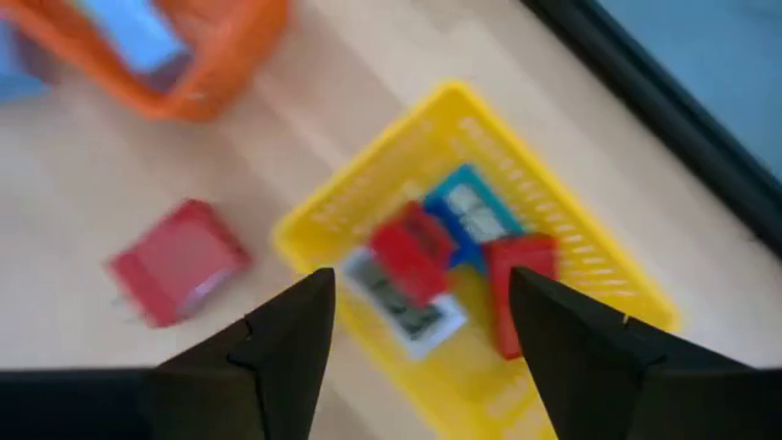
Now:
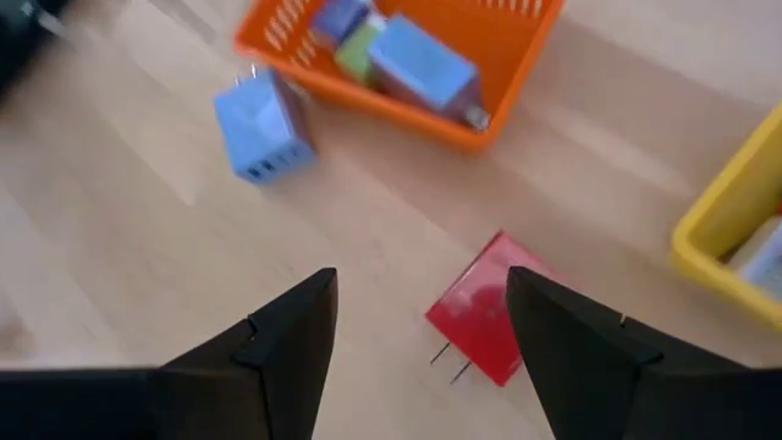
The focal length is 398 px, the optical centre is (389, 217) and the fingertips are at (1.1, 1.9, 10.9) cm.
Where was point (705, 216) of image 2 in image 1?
[307, 217]
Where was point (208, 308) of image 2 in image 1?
out of view
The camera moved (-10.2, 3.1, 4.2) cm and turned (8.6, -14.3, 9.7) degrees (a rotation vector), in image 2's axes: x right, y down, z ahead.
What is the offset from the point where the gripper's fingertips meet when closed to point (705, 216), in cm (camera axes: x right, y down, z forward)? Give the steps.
Match in image 1: (307, 217)
Lens distortion: small
With the camera's turn undone = (307, 217) rotated by (-8.6, 14.3, -9.7) degrees = (413, 282)
Shift in x = 413 - 705 = -292 px
Pixels from centre = 413 - 389 = 24 px
Depth = (focal length * move right - pixels from centre * move ahead) / shift = (398 * (-10.2) - 24 * 4.2) / (-292) = (-4059.6 - 100.8) / (-292) = -4160.4 / (-292) = 14.2 cm
Right of the camera = (x - centre x) * depth / focal length = (705 - 389) * 14.2 / 398 = 11.3 cm
Down from the camera = (y - centre y) * depth / focal length = (216 - 217) * 14.2 / 398 = 0.0 cm
From the fingertips = (right, down, depth) - fingertips = (11.3, 0.0, 14.2) - (1.1, 1.9, 10.9) = (10.2, -1.9, 3.3) cm
Would closing now pinch that exact spot? no
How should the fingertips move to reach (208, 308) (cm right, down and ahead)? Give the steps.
Match in image 1: out of view, so can't triangulate
Depth ≈ 24.7 cm
Right of the camera = (x - centre x) * depth / focal length = (208 - 389) * 24.7 / 398 = -11.2 cm
Down from the camera = (y - centre y) * depth / focal length = (308 - 217) * 24.7 / 398 = 5.6 cm
From the fingertips = (right, down, depth) - fingertips = (-11.2, 5.6, 24.7) - (1.1, 1.9, 10.9) = (-12.3, 3.7, 13.8) cm
Would closing now pinch that exact spot? no
